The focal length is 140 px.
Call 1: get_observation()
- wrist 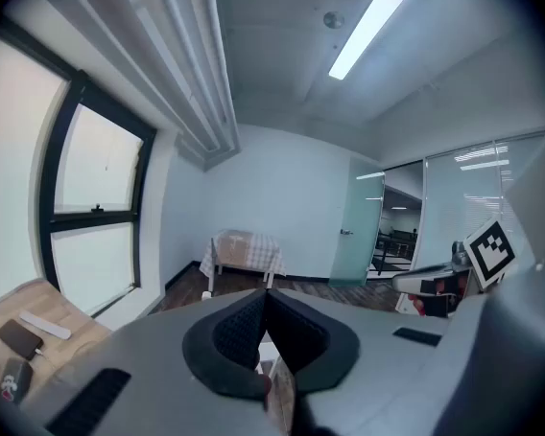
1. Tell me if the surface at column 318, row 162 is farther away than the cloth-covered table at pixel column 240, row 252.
Yes.
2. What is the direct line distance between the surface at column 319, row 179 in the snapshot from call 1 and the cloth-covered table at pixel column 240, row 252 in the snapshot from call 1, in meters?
Roughly 1.72m.
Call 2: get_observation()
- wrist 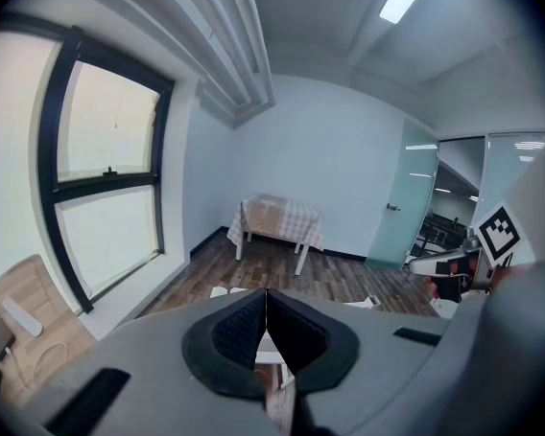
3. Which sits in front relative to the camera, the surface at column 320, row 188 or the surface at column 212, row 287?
The surface at column 212, row 287.
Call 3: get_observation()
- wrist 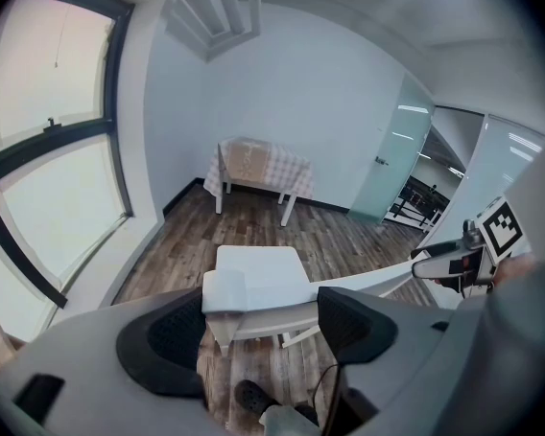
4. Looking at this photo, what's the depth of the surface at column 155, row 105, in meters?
Roughly 0.67m.
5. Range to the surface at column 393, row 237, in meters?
Roughly 2.17m.
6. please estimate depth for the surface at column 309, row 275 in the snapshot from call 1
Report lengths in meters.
Roughly 2.40m.
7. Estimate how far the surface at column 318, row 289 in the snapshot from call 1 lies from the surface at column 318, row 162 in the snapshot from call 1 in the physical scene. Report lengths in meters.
Roughly 2.11m.
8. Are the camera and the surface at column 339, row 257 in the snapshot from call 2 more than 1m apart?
Yes.
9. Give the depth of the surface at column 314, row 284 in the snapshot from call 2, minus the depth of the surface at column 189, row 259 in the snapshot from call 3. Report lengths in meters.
0.55m.
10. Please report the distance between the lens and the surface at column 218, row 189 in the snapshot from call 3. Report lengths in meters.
Roughly 1.22m.
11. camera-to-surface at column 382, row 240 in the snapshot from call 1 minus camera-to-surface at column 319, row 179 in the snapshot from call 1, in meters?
Roughly 0.53m.
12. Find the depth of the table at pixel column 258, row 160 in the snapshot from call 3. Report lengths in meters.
Roughly 1.14m.
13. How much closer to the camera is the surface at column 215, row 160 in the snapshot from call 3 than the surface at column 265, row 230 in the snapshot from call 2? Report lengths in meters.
0.34m.
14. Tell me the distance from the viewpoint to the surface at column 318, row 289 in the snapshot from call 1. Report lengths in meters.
Roughly 2.18m.
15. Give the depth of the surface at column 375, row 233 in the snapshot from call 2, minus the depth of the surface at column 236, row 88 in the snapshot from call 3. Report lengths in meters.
0.75m.
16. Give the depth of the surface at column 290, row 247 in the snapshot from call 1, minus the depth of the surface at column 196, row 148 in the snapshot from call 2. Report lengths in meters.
1.18m.
